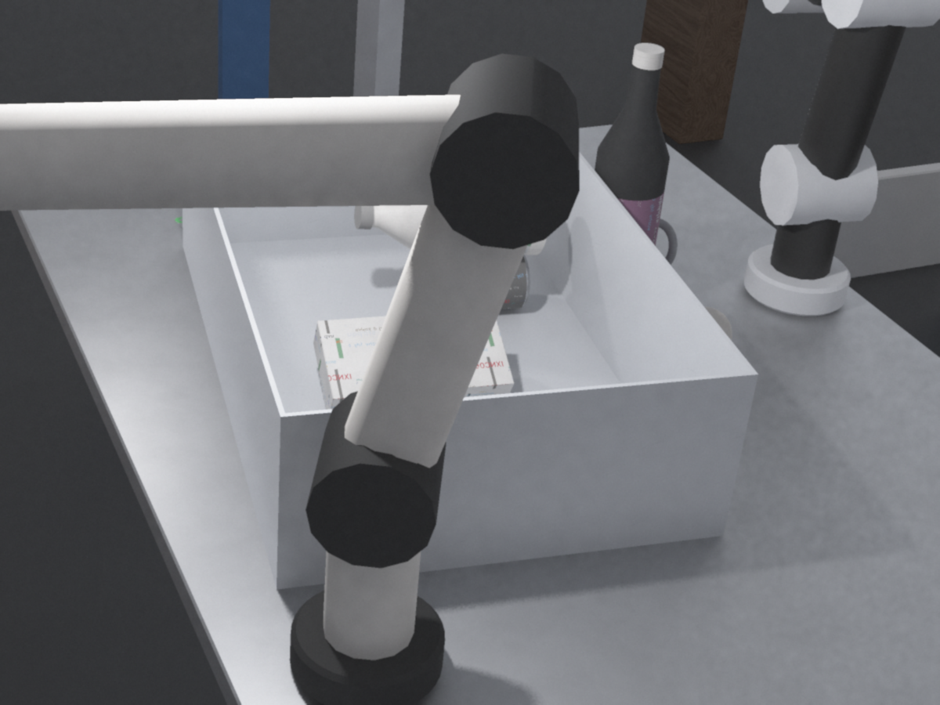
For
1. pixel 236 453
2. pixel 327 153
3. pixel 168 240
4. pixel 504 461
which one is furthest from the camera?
pixel 168 240

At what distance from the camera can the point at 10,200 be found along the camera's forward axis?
981mm

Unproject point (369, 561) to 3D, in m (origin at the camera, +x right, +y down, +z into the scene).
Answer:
(-0.070, 0.146, 1.078)

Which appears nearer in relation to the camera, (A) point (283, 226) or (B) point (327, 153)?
(B) point (327, 153)

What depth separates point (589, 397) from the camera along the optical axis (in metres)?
1.243

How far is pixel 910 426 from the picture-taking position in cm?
154.8

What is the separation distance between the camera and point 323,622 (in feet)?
3.831

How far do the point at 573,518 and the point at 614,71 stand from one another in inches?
148.49

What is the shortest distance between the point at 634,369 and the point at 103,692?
49.82 inches

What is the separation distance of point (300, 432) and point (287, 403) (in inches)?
12.05

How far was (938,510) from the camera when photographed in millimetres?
1429

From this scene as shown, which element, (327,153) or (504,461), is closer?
(327,153)

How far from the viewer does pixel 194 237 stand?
162.4 centimetres

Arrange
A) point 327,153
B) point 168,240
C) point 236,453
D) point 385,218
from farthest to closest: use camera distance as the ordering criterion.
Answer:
point 168,240, point 385,218, point 236,453, point 327,153

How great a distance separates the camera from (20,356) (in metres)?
3.212

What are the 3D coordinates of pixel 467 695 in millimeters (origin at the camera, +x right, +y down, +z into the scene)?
(-2, 260, 1172)

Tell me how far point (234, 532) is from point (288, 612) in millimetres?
112

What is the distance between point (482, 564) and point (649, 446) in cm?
17.4

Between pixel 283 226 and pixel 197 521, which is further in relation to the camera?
pixel 283 226

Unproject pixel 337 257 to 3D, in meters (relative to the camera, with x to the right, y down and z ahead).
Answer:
(-0.150, -0.108, 1.744)

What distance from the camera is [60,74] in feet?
14.803

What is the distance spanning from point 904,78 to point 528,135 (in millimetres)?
4474

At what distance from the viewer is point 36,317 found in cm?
334.9
